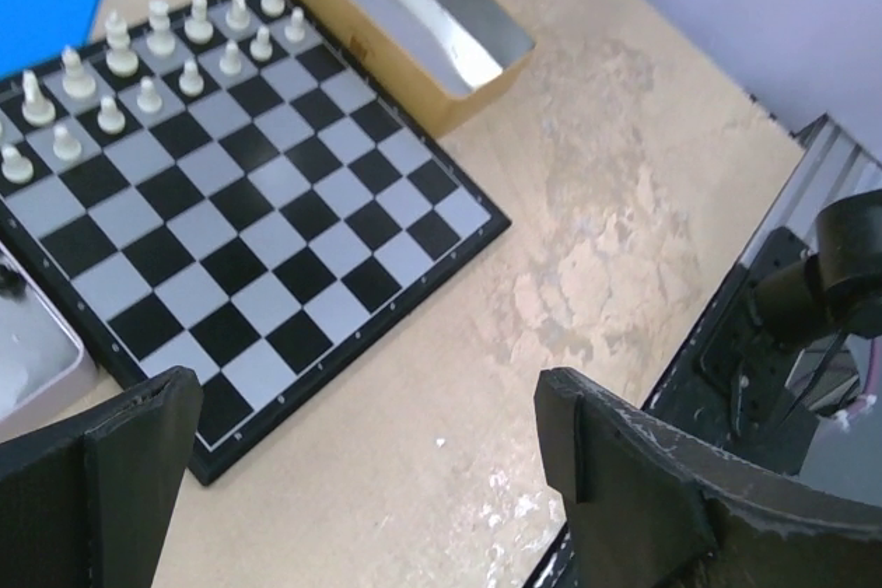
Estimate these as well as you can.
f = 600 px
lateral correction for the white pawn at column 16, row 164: left
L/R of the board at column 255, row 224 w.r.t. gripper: left
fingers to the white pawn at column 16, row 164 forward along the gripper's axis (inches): 8.2
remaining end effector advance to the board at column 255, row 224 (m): 0.210
